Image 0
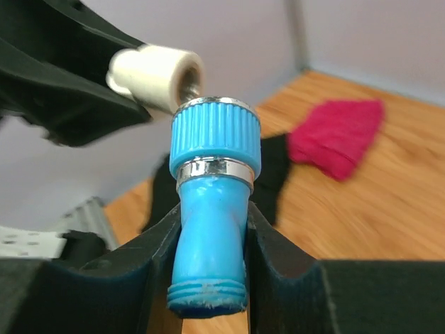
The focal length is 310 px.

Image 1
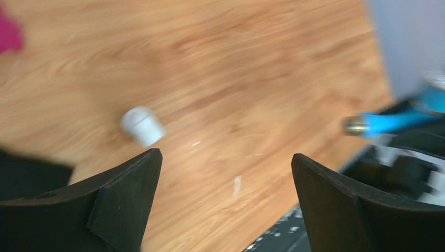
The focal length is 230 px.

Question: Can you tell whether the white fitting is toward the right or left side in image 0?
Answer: left

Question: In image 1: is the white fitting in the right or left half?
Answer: left

